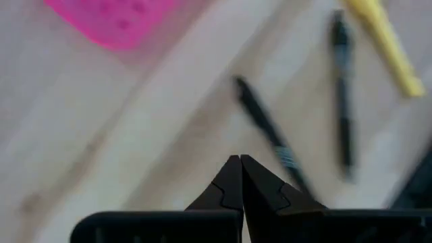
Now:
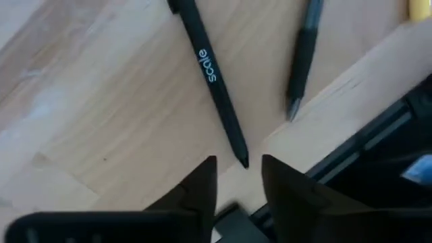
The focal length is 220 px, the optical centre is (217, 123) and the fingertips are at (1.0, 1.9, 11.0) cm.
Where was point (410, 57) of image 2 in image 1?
[418, 121]
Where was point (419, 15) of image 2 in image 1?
[414, 93]
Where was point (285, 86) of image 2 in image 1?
[340, 157]
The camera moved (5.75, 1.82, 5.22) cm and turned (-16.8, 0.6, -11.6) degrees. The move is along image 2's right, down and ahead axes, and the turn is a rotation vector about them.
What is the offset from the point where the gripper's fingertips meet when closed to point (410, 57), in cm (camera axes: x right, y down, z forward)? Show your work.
In image 1: (418, 121)
Lens distortion: small
Corrected for the turn = (418, 121) rotated by (16.8, -0.6, 11.6) degrees = (420, 97)
Shift in y = 97 - 57 = 40 px
Pixels from centre = 97 - 123 = -26 px
Depth = (focal length * move down - pixels from centre * move ahead) / shift = (220 * 1.82 - (-26) * 5.22) / 40 = (400.4 - (-135.72)) / 40 = 536.12 / 40 = 13.4 cm
Right of the camera: about 11.9 cm
Down from the camera: about -4.1 cm
Offset = (right, down, depth) - fingertips = (11.9, -4.1, 13.4) - (1.0, 1.9, 11.0) = (10.9, -6.0, 2.4) cm
Would closing now pinch that exact spot? no
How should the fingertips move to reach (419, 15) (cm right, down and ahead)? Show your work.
In image 1: (414, 93)
Lens distortion: small
Corrected for the turn = (414, 93) rotated by (16.8, -0.6, 11.6) degrees = (430, 68)
Shift in y = 68 - 15 = 53 px
Pixels from centre = 68 - 123 = -55 px
Depth = (focal length * move down - pixels from centre * move ahead) / shift = (220 * 1.82 - (-55) * 5.22) / 53 = (400.4 - (-287.1)) / 53 = 687.5 / 53 = 13.0 cm
Right of the camera: about 12.1 cm
Down from the camera: about -6.5 cm
Offset = (right, down, depth) - fingertips = (12.1, -6.5, 13.0) - (1.0, 1.9, 11.0) = (11.1, -8.4, 2.0) cm
Would closing now pinch that exact spot? no
